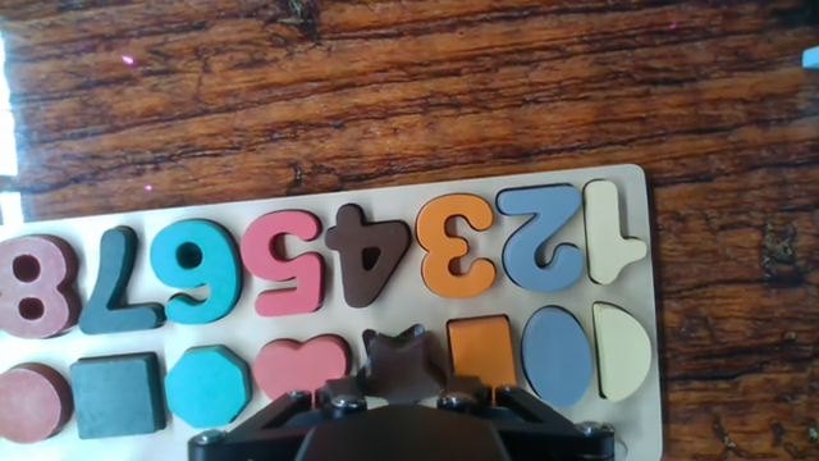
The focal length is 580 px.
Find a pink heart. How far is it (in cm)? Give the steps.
Pixel: (294, 365)
Edges: (254, 373), (348, 355)
Span in the image = sqrt((348 - 254)**2 + (373 - 355)**2) = 96 px
True span ~ 4.2 cm
Distance = focal length * true span / span in the image = 580 * 4.2 / 96 = 25.4 cm
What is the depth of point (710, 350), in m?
0.272
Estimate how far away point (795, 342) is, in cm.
27.2
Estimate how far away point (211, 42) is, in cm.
26.1
